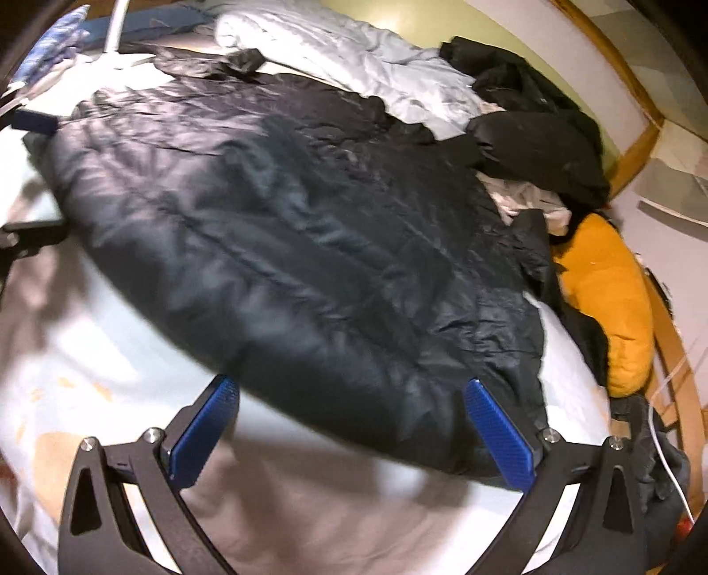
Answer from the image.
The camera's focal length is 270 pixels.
dist the point at (489, 237) to the point at (548, 304) in millimetres? No need to be exact. Tell me briefly. ~168 mm
Along the viewing direction, how far away is the point at (489, 237) in millimetres? No need to be exact. Tell me briefly. The camera is 326 mm from the point at (489, 237).
Depth to the point at (367, 67), please. Use millimetres. No need to be exact. Tell me briefly. About 618 mm.
